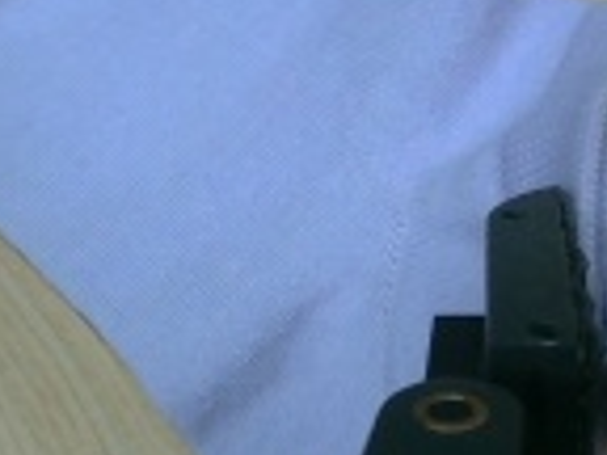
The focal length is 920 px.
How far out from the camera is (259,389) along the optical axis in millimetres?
114

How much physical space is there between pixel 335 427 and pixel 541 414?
0.121 ft

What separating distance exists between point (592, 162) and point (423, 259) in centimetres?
2.4

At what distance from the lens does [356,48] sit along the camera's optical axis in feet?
0.442

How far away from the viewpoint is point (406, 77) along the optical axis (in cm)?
12.7

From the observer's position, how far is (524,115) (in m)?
0.117

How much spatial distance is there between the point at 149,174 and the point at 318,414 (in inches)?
2.00

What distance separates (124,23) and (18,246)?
0.040 metres

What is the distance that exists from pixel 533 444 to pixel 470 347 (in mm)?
13

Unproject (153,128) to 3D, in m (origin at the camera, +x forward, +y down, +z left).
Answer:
(0.148, -0.015, 0.022)

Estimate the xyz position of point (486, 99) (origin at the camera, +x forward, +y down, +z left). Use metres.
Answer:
(0.122, -0.018, -0.025)

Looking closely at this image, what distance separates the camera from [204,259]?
129 millimetres

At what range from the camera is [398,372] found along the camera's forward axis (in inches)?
4.20

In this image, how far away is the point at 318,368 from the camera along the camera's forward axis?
0.368ft

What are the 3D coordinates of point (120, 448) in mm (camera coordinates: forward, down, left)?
(138, 31, 25)

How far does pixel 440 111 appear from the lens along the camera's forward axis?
0.404ft

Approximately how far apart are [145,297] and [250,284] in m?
0.016

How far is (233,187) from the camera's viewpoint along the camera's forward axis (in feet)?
0.438
